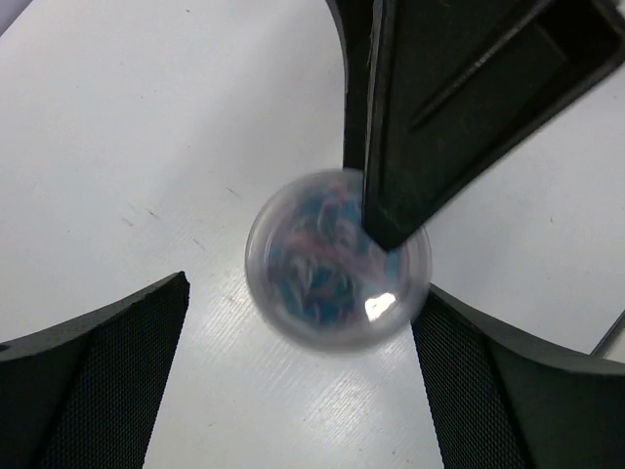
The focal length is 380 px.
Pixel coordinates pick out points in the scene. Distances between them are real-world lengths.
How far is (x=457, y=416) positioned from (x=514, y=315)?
327 millimetres

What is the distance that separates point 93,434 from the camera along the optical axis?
8.6 cm

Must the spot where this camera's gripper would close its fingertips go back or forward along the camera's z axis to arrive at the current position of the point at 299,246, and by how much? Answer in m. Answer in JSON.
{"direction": "back", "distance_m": 0.027}

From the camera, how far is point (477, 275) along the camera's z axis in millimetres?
383

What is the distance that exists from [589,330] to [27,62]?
0.654m

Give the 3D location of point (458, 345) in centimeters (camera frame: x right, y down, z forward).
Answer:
(3.8, 2.8, 9.8)

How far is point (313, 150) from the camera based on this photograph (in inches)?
15.65

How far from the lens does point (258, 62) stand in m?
0.406

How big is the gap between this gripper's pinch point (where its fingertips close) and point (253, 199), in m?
0.258

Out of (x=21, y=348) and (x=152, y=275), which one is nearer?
(x=21, y=348)

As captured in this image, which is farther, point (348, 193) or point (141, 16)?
point (141, 16)

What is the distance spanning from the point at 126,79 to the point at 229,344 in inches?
11.95

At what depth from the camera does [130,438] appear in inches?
4.08

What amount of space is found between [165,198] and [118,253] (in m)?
0.075

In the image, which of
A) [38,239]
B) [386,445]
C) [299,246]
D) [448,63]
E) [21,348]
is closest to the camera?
[21,348]

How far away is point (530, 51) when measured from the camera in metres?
0.099

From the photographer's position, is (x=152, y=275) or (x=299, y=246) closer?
(x=299, y=246)

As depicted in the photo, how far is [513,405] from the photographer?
7.1 cm

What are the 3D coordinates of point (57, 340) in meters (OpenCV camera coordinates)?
(-0.055, 0.023, 0.083)

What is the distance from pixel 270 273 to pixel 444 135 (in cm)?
6.9

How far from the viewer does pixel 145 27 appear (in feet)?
1.355

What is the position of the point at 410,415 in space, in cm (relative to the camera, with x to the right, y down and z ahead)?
(9.9, 17.7, 37.6)

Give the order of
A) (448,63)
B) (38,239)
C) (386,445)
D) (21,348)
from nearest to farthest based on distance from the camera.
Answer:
(21,348)
(448,63)
(386,445)
(38,239)

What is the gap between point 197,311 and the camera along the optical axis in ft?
1.277

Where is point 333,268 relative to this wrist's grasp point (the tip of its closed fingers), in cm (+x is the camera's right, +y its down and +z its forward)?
(1.3, -0.8, -2.8)

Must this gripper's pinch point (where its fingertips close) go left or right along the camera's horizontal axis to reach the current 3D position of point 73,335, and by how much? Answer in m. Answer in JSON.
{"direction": "left", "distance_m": 0.048}

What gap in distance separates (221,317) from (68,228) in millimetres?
188
